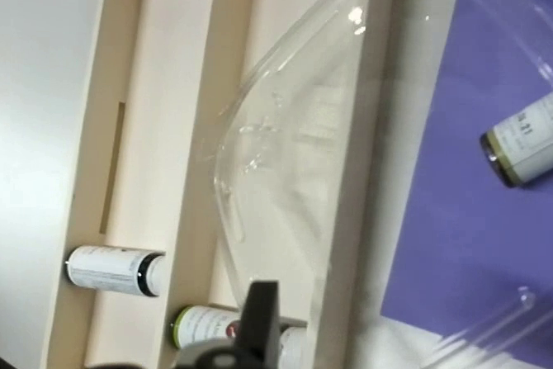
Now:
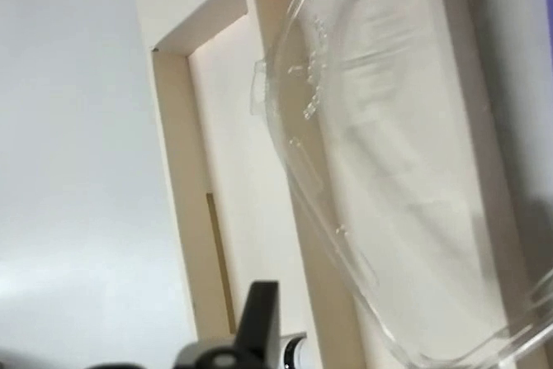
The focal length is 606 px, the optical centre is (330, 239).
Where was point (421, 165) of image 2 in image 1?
[310, 147]
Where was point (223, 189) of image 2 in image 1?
[136, 104]
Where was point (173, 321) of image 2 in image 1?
[49, 205]
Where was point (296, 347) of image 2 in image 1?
[153, 261]
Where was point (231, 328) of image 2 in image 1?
[100, 230]
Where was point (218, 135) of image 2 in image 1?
[149, 54]
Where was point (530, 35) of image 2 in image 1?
[426, 76]
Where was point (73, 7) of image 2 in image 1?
out of view
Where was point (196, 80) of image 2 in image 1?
out of view
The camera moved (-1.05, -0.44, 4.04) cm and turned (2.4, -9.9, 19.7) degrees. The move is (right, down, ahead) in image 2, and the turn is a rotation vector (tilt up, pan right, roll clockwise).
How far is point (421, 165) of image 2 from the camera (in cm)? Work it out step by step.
Match in image 1: (310, 147)
Lens distortion: small
With the camera's turn undone = (310, 147) rotated by (-2.4, 9.9, -19.7) degrees = (387, 166)
Shift in x = 387 - 421 = -34 px
Pixels from centre = 387 - 330 = 57 px
Depth = (focal length * move right - pixels from centre * move ahead) / shift = (606 * (-1.05) - 57 * 4.04) / (-34) = (-636.3 - 230.28) / (-34) = -866.58 / (-34) = 25.5 cm
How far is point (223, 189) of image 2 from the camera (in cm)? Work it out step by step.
Match in image 1: (136, 104)
Lens distortion: small
With the camera's turn undone = (136, 104) rotated by (-2.4, 9.9, -19.7) degrees = (218, 187)
Shift in x = 218 - 223 = -5 px, too small to triangulate
Estimated depth: about 33.7 cm
